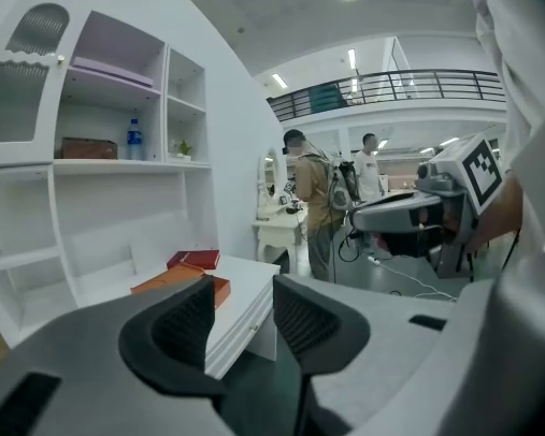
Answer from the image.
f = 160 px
Of pixel [254, 119] and pixel [319, 55], nearest the camera position is pixel [254, 119].
The camera's distance to pixel [191, 148] comes out to 0.81 meters.
As the crow flies, pixel [298, 91] to pixel [319, 55] is 1.25 meters.
The scene depth at pixel [298, 91] is 3.96 meters.
From where the picture was taken, pixel [200, 75] is about 0.69 meters away.
Seen from the camera, pixel [325, 56] lies at a depth of 3.20 meters.
